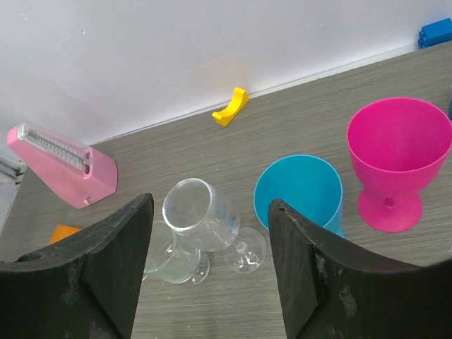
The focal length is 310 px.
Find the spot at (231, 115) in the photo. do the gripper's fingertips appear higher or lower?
In the photo, the gripper's fingertips appear lower than the spot at (231, 115).
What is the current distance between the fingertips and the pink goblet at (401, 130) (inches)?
That's about 10.1 inches.
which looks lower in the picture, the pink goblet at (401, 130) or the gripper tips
The gripper tips are lower in the picture.
